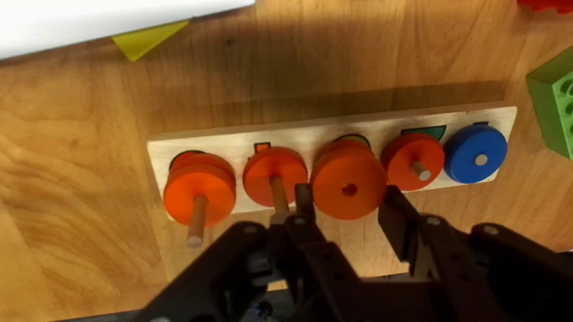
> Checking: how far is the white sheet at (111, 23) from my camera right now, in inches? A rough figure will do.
5 in
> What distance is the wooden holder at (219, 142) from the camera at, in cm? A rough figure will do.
17 cm
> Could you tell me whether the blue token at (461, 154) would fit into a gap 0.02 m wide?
no
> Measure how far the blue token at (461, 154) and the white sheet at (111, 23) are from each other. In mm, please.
184 mm
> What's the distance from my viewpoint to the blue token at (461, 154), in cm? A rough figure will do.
18 cm
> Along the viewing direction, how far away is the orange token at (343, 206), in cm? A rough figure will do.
16 cm
